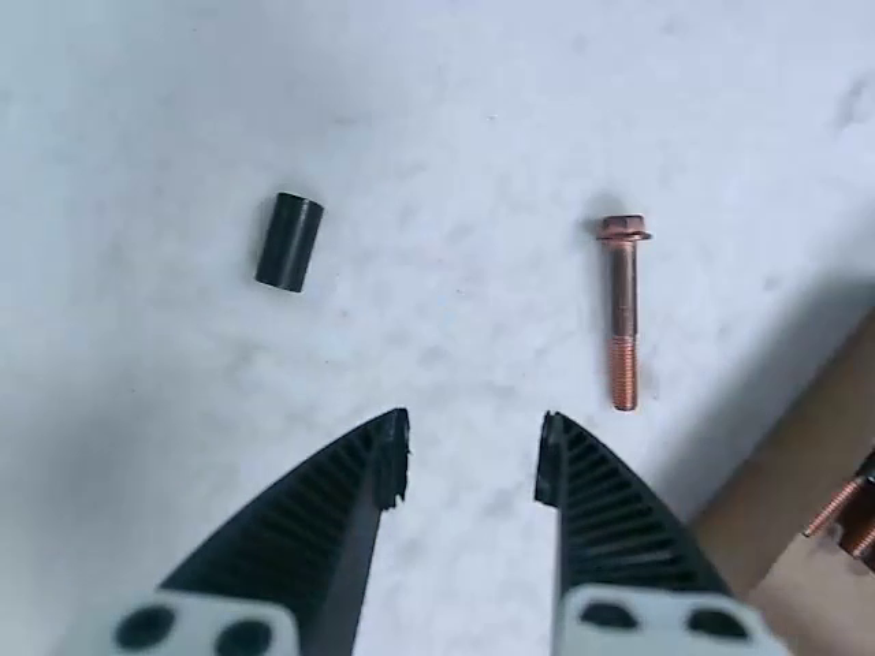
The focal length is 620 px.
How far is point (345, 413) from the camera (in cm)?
23.4
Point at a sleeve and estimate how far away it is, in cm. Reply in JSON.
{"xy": [289, 242], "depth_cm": 21.4}
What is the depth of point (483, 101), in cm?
22.6
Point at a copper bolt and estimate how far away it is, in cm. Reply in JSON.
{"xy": [625, 312], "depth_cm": 22.2}
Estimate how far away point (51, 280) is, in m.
0.225
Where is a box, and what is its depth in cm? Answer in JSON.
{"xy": [807, 561], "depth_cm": 23.8}
